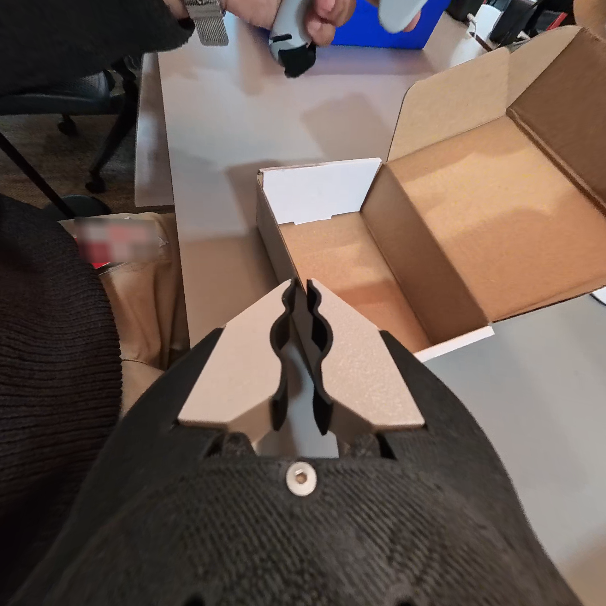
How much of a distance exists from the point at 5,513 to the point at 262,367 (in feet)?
0.559

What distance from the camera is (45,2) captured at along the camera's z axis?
0.518 feet

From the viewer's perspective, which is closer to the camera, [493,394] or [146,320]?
[493,394]

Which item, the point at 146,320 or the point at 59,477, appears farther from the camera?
the point at 146,320

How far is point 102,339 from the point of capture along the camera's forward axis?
0.674 ft

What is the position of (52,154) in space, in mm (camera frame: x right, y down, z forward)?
(-1069, -635, 1087)

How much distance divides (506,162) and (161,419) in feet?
0.855

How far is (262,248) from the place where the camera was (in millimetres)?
216

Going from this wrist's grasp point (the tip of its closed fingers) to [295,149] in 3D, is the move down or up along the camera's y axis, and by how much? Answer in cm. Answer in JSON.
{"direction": "up", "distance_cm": 15.2}

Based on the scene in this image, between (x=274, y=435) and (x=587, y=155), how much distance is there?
0.276 meters

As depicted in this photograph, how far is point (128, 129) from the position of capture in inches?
42.21

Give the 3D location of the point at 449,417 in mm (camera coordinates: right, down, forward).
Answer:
(38, 29, 65)

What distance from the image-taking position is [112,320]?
22.1 centimetres

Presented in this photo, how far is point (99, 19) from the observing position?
17.1cm

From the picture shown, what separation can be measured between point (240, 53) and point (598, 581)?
595mm

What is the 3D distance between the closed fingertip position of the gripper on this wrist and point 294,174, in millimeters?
85

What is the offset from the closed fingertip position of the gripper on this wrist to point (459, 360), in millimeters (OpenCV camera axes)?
(125, 61, 51)

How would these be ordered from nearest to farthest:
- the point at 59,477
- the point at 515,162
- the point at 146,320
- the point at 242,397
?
1. the point at 242,397
2. the point at 59,477
3. the point at 515,162
4. the point at 146,320

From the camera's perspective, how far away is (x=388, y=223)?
0.212m

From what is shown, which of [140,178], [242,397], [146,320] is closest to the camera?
[242,397]

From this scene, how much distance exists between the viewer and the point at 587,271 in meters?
0.157

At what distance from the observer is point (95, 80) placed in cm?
22.4

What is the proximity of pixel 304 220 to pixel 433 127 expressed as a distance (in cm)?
11.9

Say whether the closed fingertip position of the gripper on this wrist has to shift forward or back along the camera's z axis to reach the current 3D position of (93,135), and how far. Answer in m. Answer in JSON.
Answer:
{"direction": "forward", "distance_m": 1.011}

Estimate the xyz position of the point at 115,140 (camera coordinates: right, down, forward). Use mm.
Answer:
(-761, -659, 1032)

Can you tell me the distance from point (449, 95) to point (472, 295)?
0.466ft

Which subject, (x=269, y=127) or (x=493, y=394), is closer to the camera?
(x=493, y=394)
